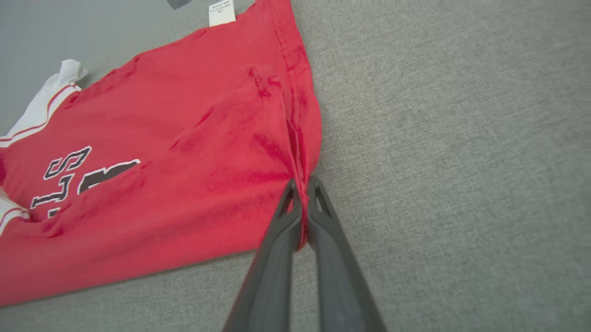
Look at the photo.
In camera coordinates, the garment at pixel [162, 185] has a depth of 6 inches.
In camera coordinates, pixel [170, 210] has a depth of 6 inches.
The extra depth of pixel [163, 109] over pixel [364, 118] is 2 inches.
